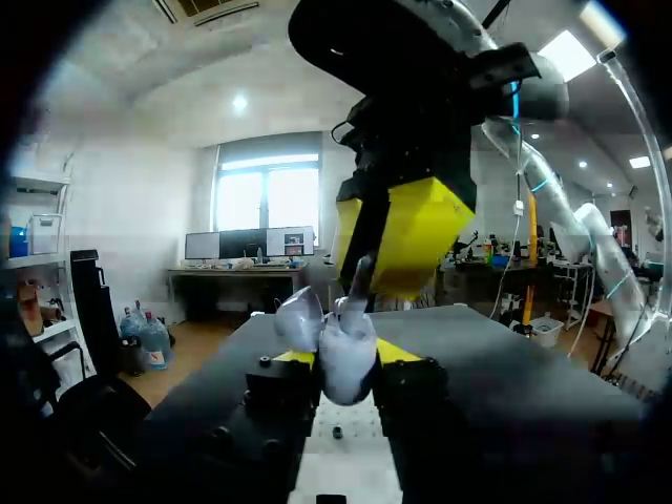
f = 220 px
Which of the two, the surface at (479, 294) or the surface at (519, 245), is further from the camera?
The surface at (519, 245), I'd say.
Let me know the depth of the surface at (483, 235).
I'd estimate 9.0 feet.
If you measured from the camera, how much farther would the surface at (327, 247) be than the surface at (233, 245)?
It's 1.7 feet deeper.
